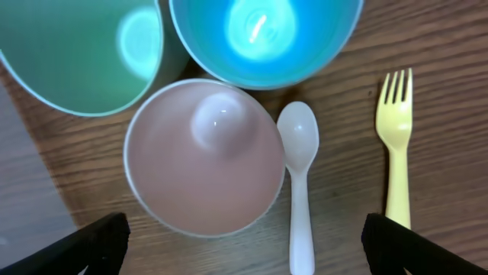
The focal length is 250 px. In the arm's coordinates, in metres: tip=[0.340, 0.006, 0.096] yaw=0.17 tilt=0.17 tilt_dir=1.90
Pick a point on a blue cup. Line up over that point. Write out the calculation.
Blue cup: pixel (262, 38)
Where the gripper would land: (244, 181)
Offset right in the picture ≈ 0.011 m
Offset up in the picture ≈ 0.080 m
Picture right, in the arm's axes = (cos(yaw), sin(yaw)) = (cos(0.17), sin(0.17)) = (0.986, 0.169)
Picture up, in the arm's axes = (-sin(yaw), cos(yaw)) = (-0.169, 0.986)
Move = offset right × picture right + offset up × picture up = 0.011 × (0.986, 0.169) + 0.080 × (-0.169, 0.986) = (-0.003, 0.081) m
Target = tip + move = (0.340, 0.006) + (-0.003, 0.081) = (0.337, 0.087) m
Distance to move = √((-0.003)² + 0.081²) = 0.081 m
Already lined up (within 0.02 m)? 0.081 ≥ 0.02, so no
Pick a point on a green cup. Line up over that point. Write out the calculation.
Green cup: pixel (76, 53)
Where the gripper would land: (244, 181)
Offset right in the picture ≈ -0.094 m
Offset up in the picture ≈ 0.067 m
Picture right, in the arm's axes = (cos(yaw), sin(yaw)) = (cos(0.17), sin(0.17)) = (0.986, 0.169)
Picture up, in the arm's axes = (-sin(yaw), cos(yaw)) = (-0.169, 0.986)
Move = offset right × picture right + offset up × picture up = -0.094 × (0.986, 0.169) + 0.067 × (-0.169, 0.986) = (-0.104, 0.050) m
Target = tip + move = (0.340, 0.006) + (-0.104, 0.050) = (0.236, 0.056) m
Distance to move = √((-0.104)² + 0.050²) = 0.115 m
Already lined up (within 0.02 m)? 0.115 ≥ 0.02, so no
